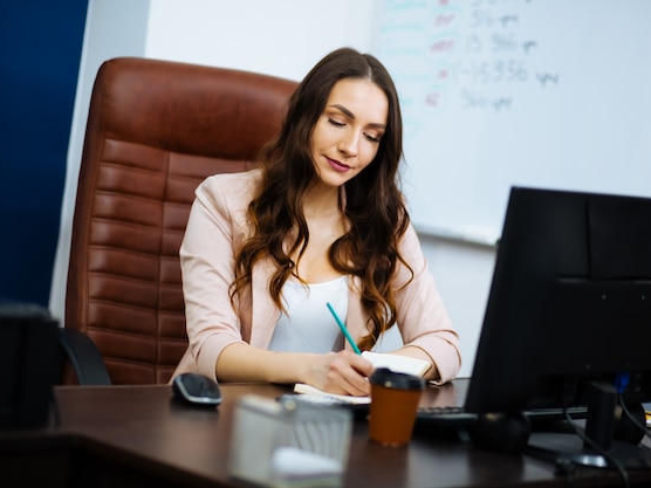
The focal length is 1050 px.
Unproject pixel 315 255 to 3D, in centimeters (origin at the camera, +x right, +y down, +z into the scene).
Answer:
(-2, 2, 210)

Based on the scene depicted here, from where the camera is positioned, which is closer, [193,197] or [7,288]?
[193,197]

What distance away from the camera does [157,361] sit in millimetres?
2262

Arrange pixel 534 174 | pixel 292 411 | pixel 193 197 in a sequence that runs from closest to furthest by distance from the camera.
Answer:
pixel 292 411, pixel 193 197, pixel 534 174

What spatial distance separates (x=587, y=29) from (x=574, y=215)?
1.54 m

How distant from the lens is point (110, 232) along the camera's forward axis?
223cm

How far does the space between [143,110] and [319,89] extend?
41 cm

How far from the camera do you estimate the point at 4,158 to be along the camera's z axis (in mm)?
2993

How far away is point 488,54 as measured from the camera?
303 cm

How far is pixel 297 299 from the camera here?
2043 mm

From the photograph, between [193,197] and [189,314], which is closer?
[189,314]

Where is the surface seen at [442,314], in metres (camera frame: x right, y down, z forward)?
(0.23, 0.14, 2.10)

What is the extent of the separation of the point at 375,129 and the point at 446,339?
1.43 ft

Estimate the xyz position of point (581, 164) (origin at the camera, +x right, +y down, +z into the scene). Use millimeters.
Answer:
(675, -210, 2762)

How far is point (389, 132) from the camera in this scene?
209 centimetres

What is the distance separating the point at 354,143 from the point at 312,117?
0.12m

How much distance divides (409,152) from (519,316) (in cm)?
198

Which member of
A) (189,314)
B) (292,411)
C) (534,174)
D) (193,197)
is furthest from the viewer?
(534,174)

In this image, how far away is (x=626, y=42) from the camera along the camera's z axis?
2665mm

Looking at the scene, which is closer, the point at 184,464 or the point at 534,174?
the point at 184,464

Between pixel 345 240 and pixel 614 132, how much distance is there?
3.11 ft

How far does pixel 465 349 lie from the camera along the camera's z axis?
10.1 feet

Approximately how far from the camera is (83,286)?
219cm
